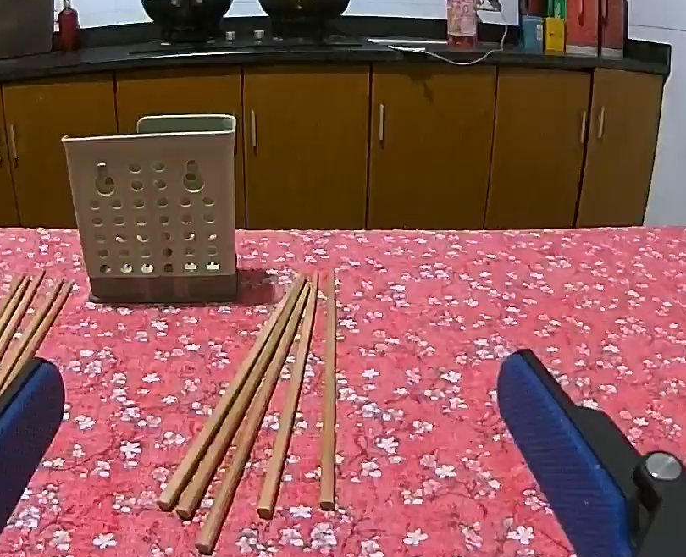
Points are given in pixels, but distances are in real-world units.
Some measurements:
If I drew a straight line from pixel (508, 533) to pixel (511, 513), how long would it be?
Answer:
approx. 1.4 centimeters
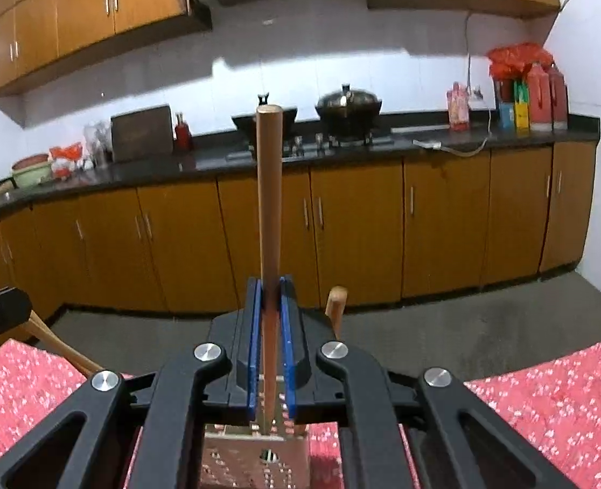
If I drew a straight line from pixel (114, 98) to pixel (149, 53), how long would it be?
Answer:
approx. 36.9 centimeters
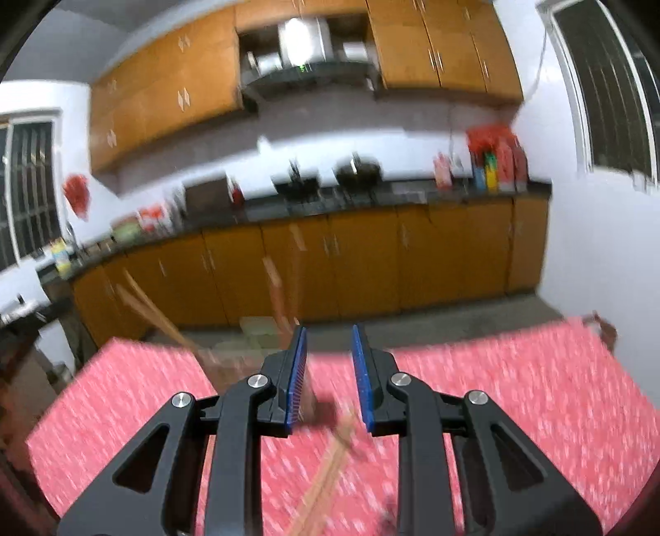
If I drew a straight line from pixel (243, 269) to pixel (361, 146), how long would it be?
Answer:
approx. 119.1 centimeters
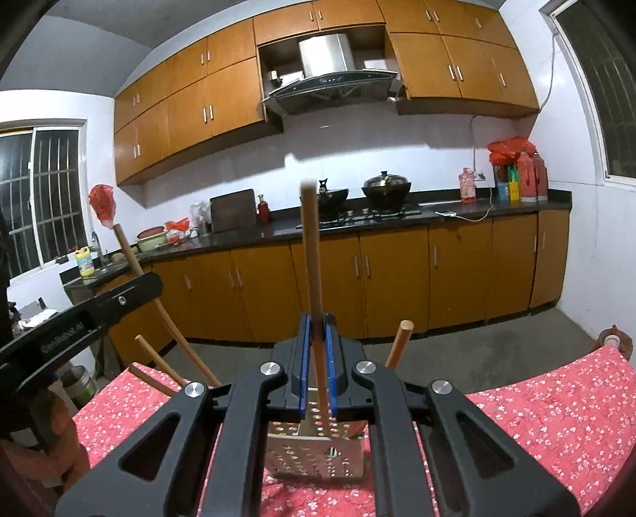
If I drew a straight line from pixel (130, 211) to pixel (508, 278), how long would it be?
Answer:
approx. 318.0 centimeters
